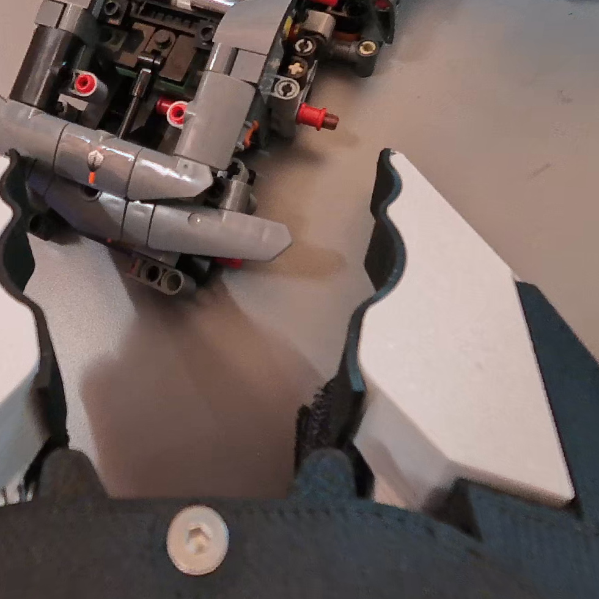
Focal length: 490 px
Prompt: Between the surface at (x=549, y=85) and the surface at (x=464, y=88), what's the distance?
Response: About 2.6cm.

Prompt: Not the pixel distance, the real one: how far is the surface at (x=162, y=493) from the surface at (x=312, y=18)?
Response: About 14.8cm.

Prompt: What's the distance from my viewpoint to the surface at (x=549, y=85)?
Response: About 17.0cm.

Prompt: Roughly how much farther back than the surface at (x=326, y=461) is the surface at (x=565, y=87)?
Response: About 10.4cm.

